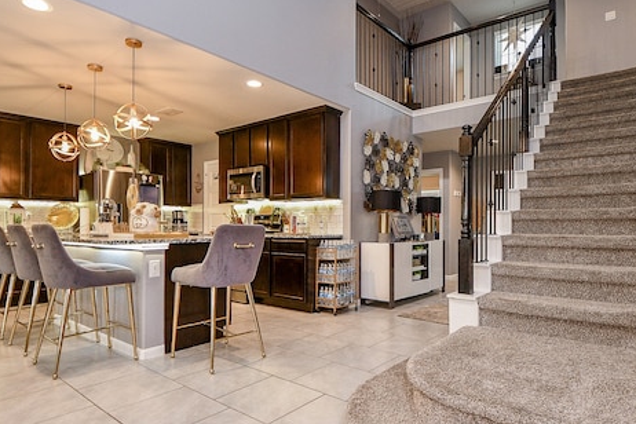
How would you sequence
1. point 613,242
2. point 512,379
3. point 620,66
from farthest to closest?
point 620,66
point 613,242
point 512,379

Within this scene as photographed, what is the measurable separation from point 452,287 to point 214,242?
5135 millimetres

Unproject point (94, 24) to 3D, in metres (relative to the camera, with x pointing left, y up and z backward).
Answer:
(1.72, 1.45, -3.22)

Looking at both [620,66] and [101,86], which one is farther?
[620,66]

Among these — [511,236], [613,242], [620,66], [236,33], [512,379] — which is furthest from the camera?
[620,66]

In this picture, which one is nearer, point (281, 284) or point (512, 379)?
point (512, 379)

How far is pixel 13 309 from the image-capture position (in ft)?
17.0

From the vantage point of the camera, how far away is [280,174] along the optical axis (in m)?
5.58

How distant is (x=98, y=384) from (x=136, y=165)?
4.76m

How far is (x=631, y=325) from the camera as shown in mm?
1988

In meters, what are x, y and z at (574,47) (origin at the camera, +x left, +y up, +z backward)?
(-4.11, 2.62, -6.24)

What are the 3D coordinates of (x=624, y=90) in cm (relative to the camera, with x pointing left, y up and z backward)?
(-351, 139, -442)

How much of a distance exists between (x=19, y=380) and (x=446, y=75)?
767cm

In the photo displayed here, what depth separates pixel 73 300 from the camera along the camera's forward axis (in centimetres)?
407

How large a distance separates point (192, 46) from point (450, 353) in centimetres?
320

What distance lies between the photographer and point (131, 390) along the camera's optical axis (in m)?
2.54

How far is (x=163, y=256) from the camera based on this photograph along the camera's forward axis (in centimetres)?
329

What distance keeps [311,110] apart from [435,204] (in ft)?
8.17

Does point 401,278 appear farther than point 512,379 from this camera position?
Yes

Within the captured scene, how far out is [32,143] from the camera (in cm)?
598

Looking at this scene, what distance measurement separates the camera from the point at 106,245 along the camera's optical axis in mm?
3161

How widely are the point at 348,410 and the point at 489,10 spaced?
28.5 feet

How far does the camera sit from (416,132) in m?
6.46
